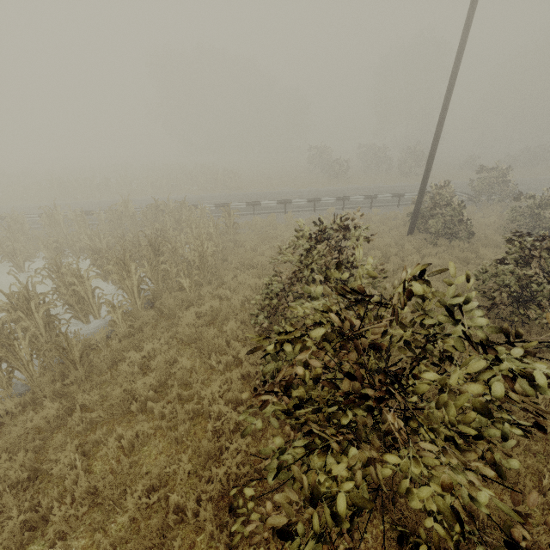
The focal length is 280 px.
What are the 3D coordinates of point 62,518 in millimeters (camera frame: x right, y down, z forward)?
(-2915, 3340, 3770)

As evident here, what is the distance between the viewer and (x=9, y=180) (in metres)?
31.1

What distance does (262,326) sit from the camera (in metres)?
7.30

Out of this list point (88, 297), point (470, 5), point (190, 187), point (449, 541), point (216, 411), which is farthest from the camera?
point (190, 187)

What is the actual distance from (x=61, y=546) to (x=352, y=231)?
6.98 m

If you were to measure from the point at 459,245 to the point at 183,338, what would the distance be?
1277 centimetres

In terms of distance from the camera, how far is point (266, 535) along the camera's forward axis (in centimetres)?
315

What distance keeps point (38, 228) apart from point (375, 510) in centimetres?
2081

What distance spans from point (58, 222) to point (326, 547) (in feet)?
57.0

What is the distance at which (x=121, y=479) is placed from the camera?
4.50 metres

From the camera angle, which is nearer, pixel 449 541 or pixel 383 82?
pixel 449 541

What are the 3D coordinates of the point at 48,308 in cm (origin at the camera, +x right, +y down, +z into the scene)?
(-576, 84, 700)

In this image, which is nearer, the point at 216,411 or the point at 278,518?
the point at 278,518

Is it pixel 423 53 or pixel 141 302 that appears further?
pixel 423 53

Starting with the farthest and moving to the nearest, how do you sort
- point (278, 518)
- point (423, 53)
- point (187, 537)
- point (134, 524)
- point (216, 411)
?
point (423, 53), point (216, 411), point (134, 524), point (187, 537), point (278, 518)

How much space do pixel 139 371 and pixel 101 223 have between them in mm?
11396

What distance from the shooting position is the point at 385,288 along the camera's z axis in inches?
152

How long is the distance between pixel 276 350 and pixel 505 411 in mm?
2601

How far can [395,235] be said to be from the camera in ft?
43.0

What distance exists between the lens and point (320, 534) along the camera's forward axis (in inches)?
83.9
